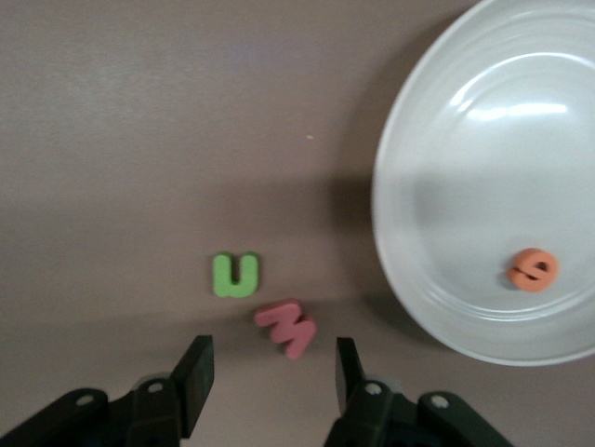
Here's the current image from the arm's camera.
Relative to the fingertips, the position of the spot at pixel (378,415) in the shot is lower.
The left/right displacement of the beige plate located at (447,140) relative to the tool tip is 3.5 inches to the right.
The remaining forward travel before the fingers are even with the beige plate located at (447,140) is 1.4 inches.
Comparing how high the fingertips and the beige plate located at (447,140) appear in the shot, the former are lower.
